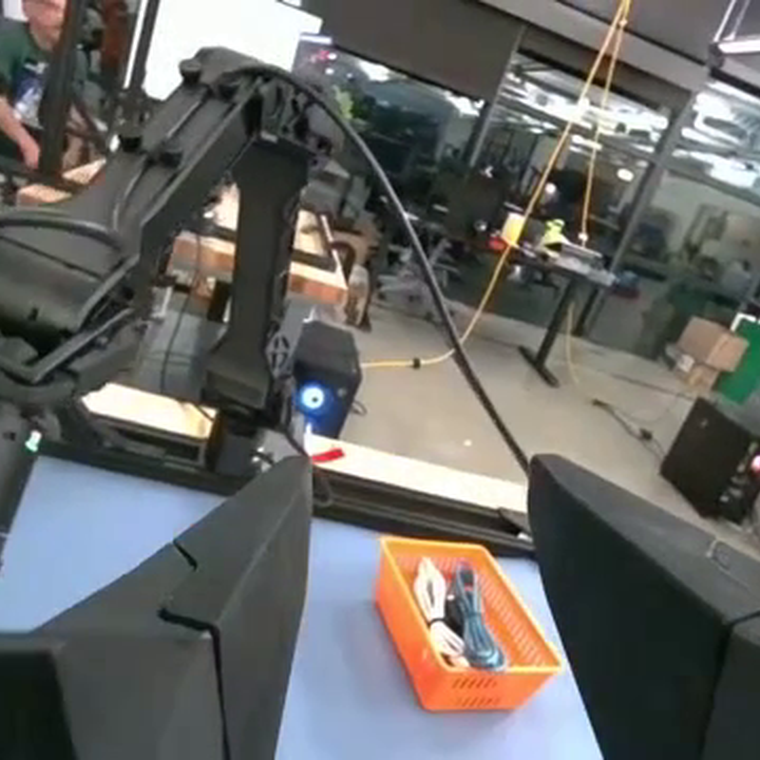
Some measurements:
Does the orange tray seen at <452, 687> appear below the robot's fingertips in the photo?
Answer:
yes
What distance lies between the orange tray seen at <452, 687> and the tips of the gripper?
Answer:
44.3 centimetres
